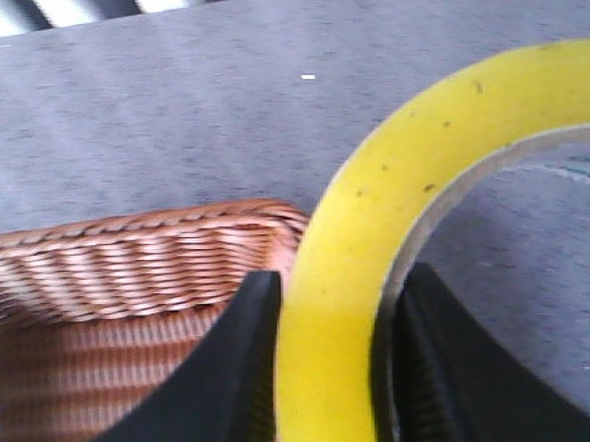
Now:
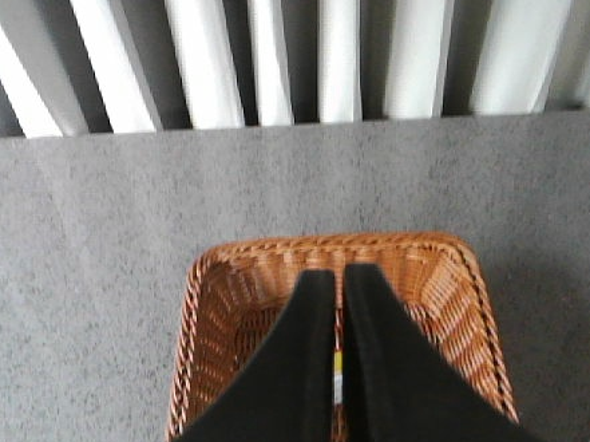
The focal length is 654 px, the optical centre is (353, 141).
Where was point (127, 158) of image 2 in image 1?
out of view
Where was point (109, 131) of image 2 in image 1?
out of view
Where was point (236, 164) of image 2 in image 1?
[12, 94]
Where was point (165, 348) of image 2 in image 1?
out of view
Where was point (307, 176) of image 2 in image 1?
[114, 102]
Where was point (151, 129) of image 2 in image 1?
out of view
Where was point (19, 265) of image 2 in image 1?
out of view
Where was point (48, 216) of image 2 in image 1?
out of view
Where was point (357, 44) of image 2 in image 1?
out of view
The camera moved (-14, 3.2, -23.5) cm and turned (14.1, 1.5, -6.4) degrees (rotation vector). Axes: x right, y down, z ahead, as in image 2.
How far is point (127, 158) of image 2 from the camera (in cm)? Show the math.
Same point in image 1: out of view, so can't triangulate
Depth ≈ 72.2 cm
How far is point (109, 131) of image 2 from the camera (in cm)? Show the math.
Same point in image 1: out of view, so can't triangulate
Depth ≈ 77.9 cm
